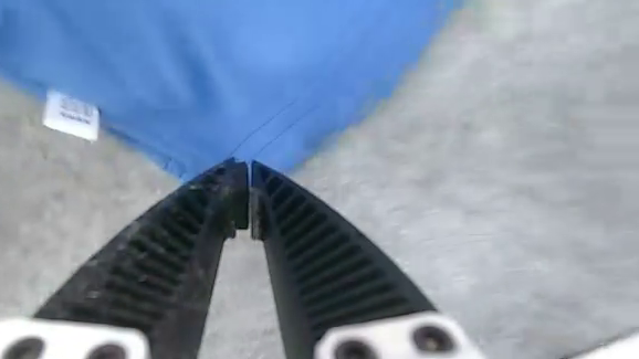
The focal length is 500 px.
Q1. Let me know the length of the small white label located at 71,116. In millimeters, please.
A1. 19 mm

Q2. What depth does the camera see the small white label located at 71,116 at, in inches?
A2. 7.0 in

